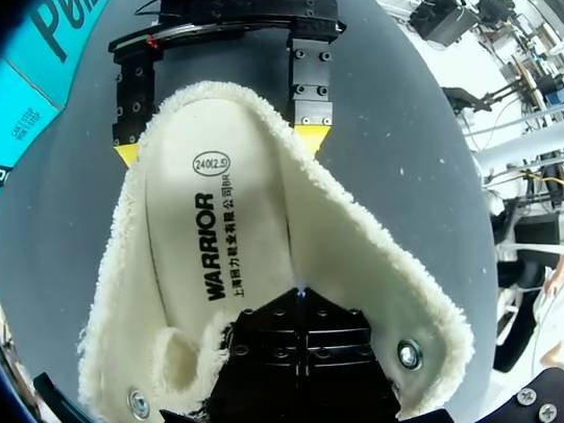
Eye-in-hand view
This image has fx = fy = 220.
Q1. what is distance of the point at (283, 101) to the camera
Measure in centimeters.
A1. I'd say 13.9 centimetres.

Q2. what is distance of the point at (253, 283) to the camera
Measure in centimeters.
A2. I'd say 10.1 centimetres.

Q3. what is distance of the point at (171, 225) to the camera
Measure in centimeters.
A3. I'd say 9.1 centimetres.

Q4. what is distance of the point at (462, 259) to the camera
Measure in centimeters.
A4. I'd say 15.1 centimetres.

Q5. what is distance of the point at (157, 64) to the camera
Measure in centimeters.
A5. I'd say 12.8 centimetres.

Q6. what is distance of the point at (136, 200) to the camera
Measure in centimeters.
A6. I'd say 7.5 centimetres.

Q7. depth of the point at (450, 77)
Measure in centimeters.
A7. The depth is 114.9 centimetres.

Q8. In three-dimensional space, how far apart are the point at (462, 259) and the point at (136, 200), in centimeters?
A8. Roughly 24.3 centimetres in a straight line.

